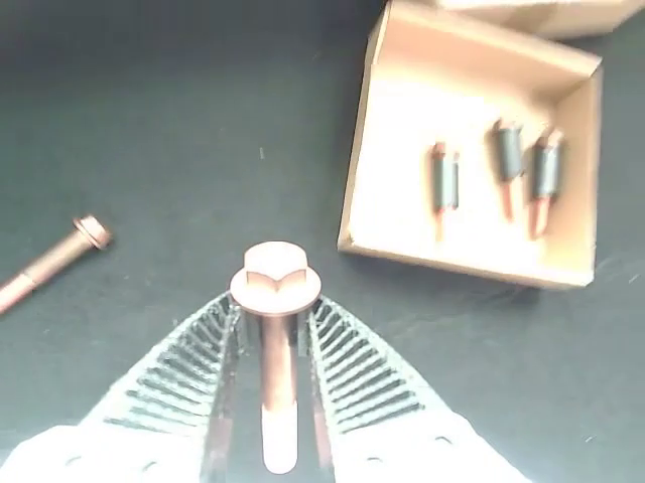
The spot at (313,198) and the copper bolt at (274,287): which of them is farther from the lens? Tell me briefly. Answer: Looks like the spot at (313,198).
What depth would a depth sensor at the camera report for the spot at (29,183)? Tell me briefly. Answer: Approximately 25.0 centimetres.
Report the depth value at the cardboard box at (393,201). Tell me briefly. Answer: It's about 28.8 centimetres away.
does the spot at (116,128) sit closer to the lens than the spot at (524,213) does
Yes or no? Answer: Yes
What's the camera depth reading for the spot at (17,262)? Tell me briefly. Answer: Estimated at 24.4 centimetres.
